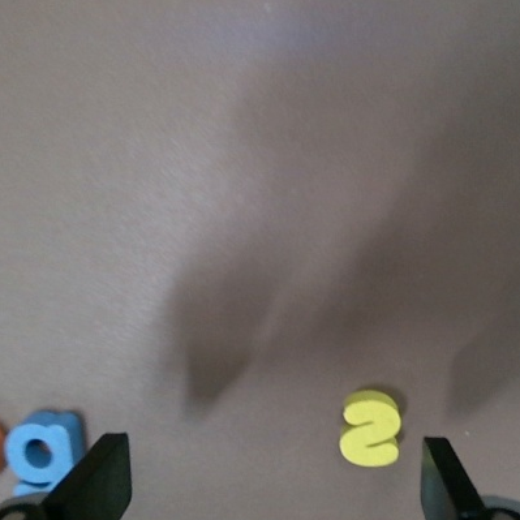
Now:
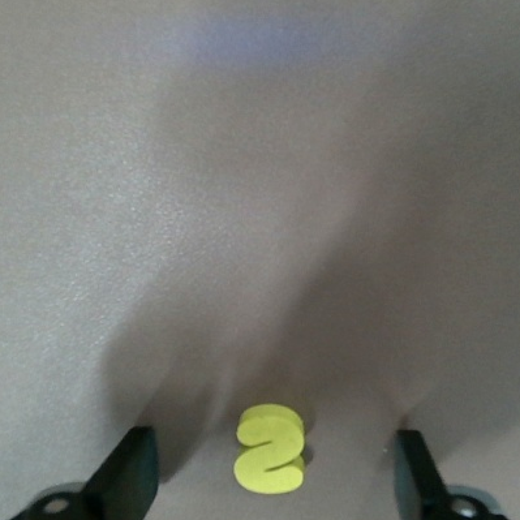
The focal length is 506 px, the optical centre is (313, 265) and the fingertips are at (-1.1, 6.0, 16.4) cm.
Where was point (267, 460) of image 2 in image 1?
[369, 438]
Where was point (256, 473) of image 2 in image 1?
[358, 449]
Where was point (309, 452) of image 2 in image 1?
[403, 431]
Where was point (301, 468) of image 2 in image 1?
[396, 445]
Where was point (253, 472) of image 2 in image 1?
[356, 448]
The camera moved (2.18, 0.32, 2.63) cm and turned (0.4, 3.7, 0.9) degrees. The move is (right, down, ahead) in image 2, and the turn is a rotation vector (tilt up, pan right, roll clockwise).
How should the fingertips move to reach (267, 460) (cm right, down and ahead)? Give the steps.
Match in image 1: (369, 438)
Lens distortion: small
Corrected for the turn = (369, 438) rotated by (-0.4, -3.7, -0.9) degrees = (339, 440)
Shift in x = 339 - 267 = 72 px
Pixels from centre = 339 - 313 = 26 px
Depth = (focal length * move right - pixels from centre * move ahead) / shift = (506 * 2.18 - 26 * 2.63) / 72 = (1103.08 - 68.38) / 72 = 1034.7 / 72 = 14.4 cm
Right of the camera = (x - centre x) * depth / focal length = (267 - 313) * 14.4 / 506 = -1.3 cm
Down from the camera = (y - centre y) * depth / focal length = (460 - 265) * 14.4 / 506 = 5.5 cm
From the fingertips = (right, down, depth) - fingertips = (-1.3, 5.5, 14.4) - (-1.1, 6.0, 16.4) = (-0.2, -0.5, -2.0) cm
Is that point where the fingertips would close? yes
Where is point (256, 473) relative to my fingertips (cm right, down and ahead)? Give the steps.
Match in image 1: (358, 449)
Lens distortion: small
Corrected for the turn = (358, 449) rotated by (-0.4, -3.7, -0.9) degrees = (328, 452)
Shift in x = 328 - 256 = 72 px
Pixels from centre = 328 - 313 = 15 px
Depth = (focal length * move right - pixels from centre * move ahead) / shift = (506 * 2.18 - 15 * 2.63) / 72 = (1103.08 - 39.45) / 72 = 1063.63 / 72 = 14.8 cm
Right of the camera = (x - centre x) * depth / focal length = (256 - 313) * 14.8 / 506 = -1.7 cm
Down from the camera = (y - centre y) * depth / focal length = (473 - 265) * 14.8 / 506 = 6.1 cm
From the fingertips = (right, down, depth) - fingertips = (-1.7, 6.1, 14.8) - (-1.1, 6.0, 16.4) = (-0.6, 0.1, -1.6) cm
Is that point where the fingertips would close? yes
